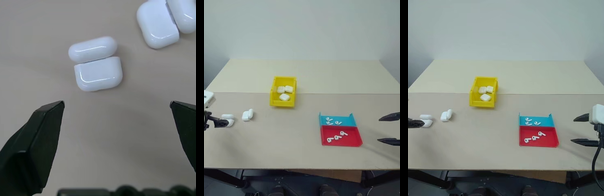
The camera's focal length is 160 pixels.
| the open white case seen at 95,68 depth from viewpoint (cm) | 15.9 |
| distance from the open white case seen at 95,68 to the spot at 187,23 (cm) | 8.8 |
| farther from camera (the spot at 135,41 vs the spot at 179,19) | spot at 135,41 |
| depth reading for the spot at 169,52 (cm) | 15.4 |
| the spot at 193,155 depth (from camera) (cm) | 7.6 |
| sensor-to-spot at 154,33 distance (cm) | 14.8 |
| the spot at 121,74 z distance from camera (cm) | 15.6 |
